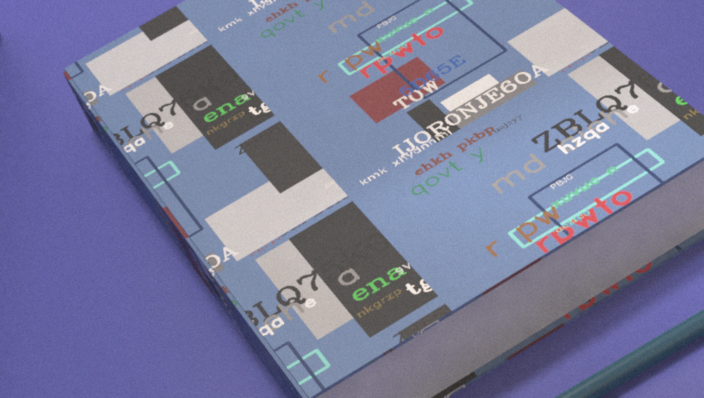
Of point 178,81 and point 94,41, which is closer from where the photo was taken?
point 178,81

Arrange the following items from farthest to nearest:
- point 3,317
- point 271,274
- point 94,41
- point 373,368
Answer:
point 94,41
point 3,317
point 271,274
point 373,368

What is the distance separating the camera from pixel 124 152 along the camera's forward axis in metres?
0.509

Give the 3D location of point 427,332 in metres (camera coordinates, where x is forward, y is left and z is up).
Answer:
(0.426, -0.017, -0.031)

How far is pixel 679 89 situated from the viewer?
49.2cm

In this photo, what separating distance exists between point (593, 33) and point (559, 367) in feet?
0.318

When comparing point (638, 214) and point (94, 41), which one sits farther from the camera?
point (94, 41)

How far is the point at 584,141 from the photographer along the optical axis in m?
0.452

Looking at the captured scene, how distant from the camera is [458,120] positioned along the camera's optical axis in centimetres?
47.2

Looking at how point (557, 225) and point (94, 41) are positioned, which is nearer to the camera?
point (557, 225)

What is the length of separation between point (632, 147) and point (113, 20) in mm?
219

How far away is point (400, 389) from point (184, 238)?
77 mm

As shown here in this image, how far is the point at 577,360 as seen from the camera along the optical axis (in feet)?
1.419

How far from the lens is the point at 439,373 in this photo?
43.4cm

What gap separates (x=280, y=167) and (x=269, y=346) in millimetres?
63

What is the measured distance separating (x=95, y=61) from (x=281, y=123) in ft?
0.255

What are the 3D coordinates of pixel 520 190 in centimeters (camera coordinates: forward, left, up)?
(44.6, -4.0, 0.2)

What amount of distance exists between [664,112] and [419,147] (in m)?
0.062

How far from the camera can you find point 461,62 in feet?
1.607

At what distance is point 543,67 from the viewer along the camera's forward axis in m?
0.478

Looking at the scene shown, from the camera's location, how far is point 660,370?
42.2cm

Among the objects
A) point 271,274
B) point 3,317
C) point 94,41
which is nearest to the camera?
point 271,274

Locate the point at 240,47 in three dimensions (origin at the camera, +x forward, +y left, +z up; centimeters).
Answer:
(52.6, 3.2, 4.3)
